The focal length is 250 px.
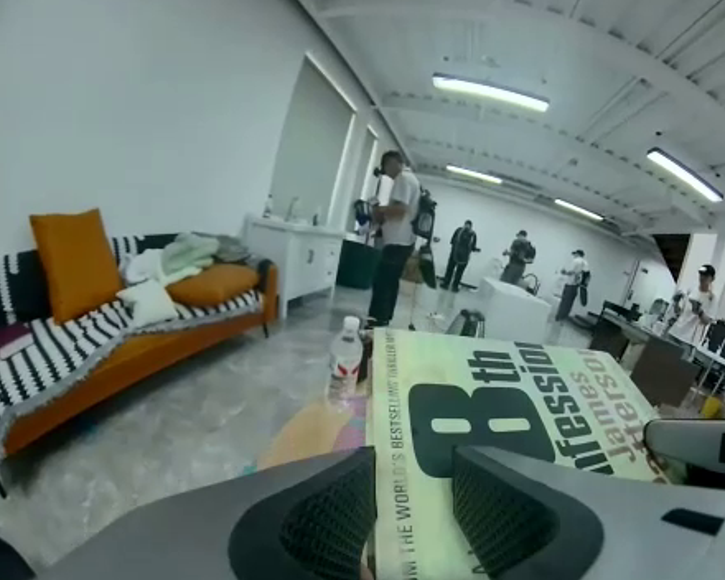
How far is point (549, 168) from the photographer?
3.707 m

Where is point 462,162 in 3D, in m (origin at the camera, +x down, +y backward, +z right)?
(-2.783, -4.796, 1.998)

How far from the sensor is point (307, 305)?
2.672 metres

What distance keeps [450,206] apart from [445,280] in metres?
1.747

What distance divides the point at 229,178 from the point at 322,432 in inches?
82.01

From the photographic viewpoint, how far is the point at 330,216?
379.8 cm

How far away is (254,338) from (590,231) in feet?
21.837

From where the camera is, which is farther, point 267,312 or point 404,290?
point 404,290

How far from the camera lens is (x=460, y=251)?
4917mm

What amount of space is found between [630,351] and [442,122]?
14.071ft

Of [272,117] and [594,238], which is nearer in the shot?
[272,117]

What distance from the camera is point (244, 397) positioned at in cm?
118.8

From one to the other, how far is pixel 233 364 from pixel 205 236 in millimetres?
952

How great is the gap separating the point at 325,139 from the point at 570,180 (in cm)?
449.2

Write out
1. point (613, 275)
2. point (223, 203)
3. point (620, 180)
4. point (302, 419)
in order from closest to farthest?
1. point (302, 419)
2. point (223, 203)
3. point (620, 180)
4. point (613, 275)

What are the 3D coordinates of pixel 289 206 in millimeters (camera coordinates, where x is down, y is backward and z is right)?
(-862, -2580, -766)

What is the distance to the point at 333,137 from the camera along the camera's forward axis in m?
3.193

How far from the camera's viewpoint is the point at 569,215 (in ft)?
14.341

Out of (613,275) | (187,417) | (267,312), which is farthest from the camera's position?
(613,275)

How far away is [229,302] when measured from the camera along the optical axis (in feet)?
4.413

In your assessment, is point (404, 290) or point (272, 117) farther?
point (404, 290)

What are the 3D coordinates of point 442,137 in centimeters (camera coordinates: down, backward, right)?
(-297.9, -431.8, 140.8)

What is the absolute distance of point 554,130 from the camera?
8.450ft
